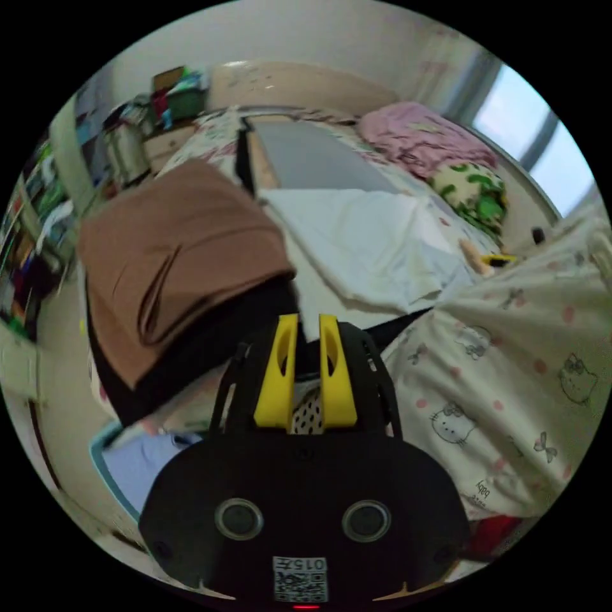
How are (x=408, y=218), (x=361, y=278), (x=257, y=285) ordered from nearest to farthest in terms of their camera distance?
(x=257, y=285)
(x=361, y=278)
(x=408, y=218)

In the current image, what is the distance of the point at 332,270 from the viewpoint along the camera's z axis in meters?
0.409

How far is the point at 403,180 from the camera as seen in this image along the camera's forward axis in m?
0.802

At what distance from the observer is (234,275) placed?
0.228 metres

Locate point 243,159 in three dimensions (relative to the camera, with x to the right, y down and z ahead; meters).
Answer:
(-0.277, -0.668, 0.583)

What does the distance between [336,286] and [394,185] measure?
775 millimetres

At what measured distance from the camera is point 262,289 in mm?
265

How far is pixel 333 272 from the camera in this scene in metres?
0.406

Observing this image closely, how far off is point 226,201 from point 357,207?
0.441 meters

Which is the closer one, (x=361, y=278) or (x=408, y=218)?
(x=361, y=278)

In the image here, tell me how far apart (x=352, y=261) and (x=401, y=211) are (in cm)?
41.5

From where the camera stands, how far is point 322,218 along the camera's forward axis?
47.8 centimetres

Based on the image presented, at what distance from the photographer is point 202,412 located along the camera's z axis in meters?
0.342

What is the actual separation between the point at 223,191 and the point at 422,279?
564 millimetres

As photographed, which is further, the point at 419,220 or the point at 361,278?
the point at 419,220

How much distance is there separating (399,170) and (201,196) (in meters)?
1.257

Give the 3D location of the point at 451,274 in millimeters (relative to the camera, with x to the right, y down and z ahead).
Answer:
(523, -140, 520)

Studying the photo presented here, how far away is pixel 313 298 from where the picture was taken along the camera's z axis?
1.248 ft

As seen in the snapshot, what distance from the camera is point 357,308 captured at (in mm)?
390

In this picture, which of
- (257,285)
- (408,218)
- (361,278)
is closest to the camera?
(257,285)

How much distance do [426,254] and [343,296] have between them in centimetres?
39.5

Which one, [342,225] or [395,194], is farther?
[395,194]

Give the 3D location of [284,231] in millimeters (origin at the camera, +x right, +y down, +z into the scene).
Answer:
(-59, -213, 439)
